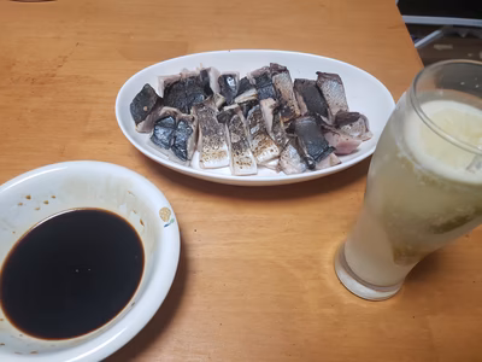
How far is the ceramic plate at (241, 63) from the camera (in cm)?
35.1
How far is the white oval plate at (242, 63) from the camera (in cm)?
35.1
